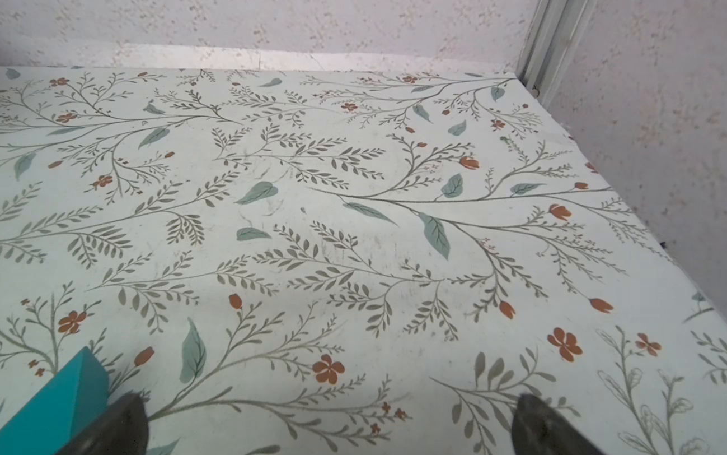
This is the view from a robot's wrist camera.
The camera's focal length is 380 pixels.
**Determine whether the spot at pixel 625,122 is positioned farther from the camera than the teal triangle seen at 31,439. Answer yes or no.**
yes

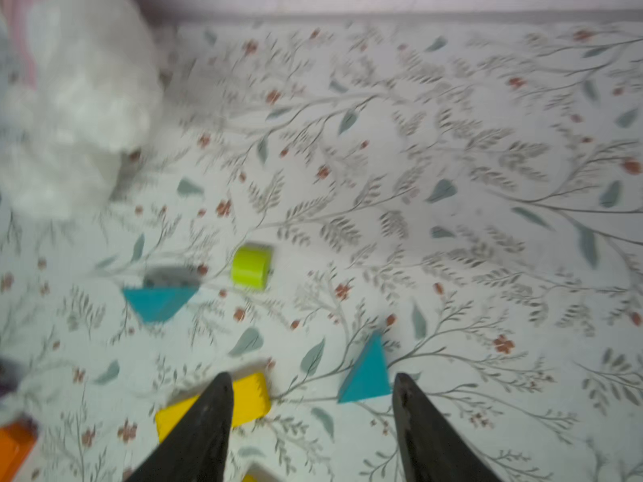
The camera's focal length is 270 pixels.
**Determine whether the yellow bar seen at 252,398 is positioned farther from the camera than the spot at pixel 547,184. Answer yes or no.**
no

